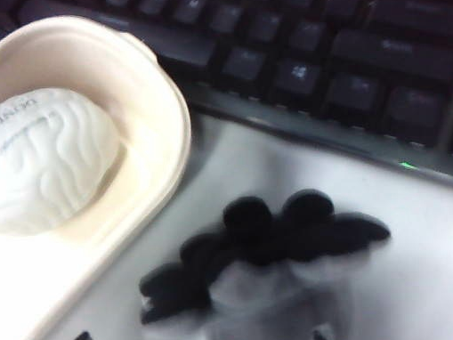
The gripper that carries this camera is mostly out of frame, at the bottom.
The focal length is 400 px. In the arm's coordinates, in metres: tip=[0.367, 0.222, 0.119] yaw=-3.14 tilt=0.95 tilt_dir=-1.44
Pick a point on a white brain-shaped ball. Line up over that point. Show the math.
White brain-shaped ball: pixel (35, 161)
Where the gripper would land: (228, 337)
Error right in the image ≈ -0.082 m
Error up in the image ≈ 0.064 m
Image right, in the arm's axes = (cos(yaw), sin(yaw)) = (cos(-3.14), sin(-3.14)) = (-1.000, -0.002)
Image up, in the arm's axes = (-sin(yaw), cos(yaw)) = (0.002, -1.000)
Move = error right × image right + error up × image up = -0.082 × (-1.000, -0.002) + 0.064 × (0.002, -1.000) = (0.082, -0.064) m
Goal = tip + move = (0.367, 0.222) + (0.082, -0.064) = (0.449, 0.158) m
Length of the move = √(0.082² + (-0.064)²) = 0.104 m
Lined up before the move (within 0.02 m)? 0.104 ≥ 0.02, so no
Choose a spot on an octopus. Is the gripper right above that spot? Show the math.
Octopus: pixel (262, 268)
Where the gripper would land: (228, 337)
Error right in the image ≈ 0.013 m
Error up in the image ≈ 0.017 m
Image right, in the arm's axes = (cos(yaw), sin(yaw)) = (cos(-3.14), sin(-3.14)) = (-1.000, -0.002)
Image up, in the arm's axes = (-sin(yaw), cos(yaw)) = (0.002, -1.000)
Move = error right × image right + error up × image up = 0.013 × (-1.000, -0.002) + 0.017 × (0.002, -1.000) = (-0.013, -0.017) m
Goal = tip + move = (0.367, 0.222) + (-0.013, -0.017) = (0.354, 0.205) m
Length of the move = √((-0.013)² + (-0.017)²) = 0.021 m
Lined up (within 0.02 m)? 0.021 ≥ 0.02, so no
